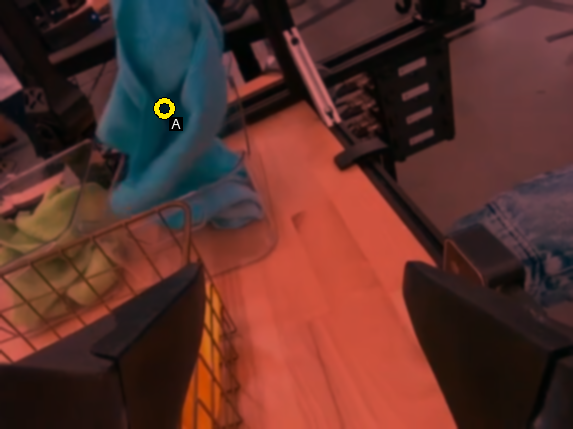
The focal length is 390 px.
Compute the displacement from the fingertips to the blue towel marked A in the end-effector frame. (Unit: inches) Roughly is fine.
Left by 4 in, up by 1 in and forward by 11 in.
